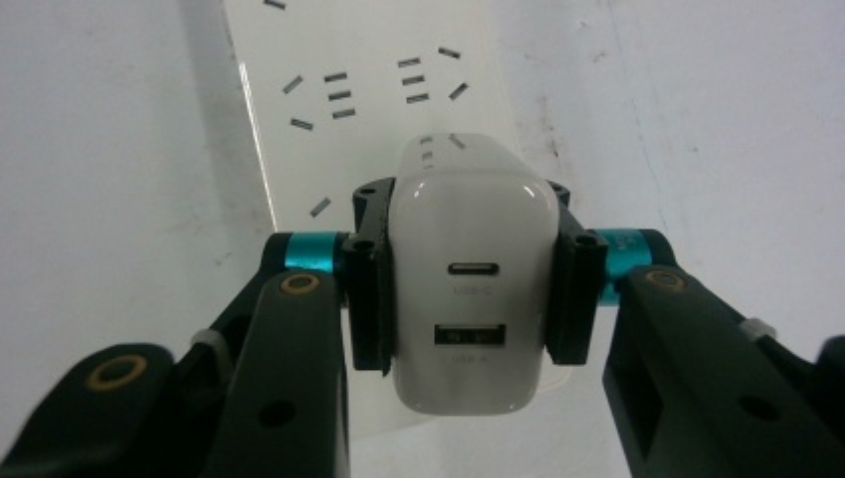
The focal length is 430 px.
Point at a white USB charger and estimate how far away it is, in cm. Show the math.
Position in the image: (471, 289)
Endpoints: (395, 274), (551, 274)
Apparent span = 551 - 395 = 156 px
True span ~ 3.1 cm
Distance = focal length * true span / apparent span = 430 * 3.1 / 156 = 8.5 cm
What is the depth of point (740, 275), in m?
0.182
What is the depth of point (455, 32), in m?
0.148
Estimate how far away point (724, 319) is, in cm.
6.5
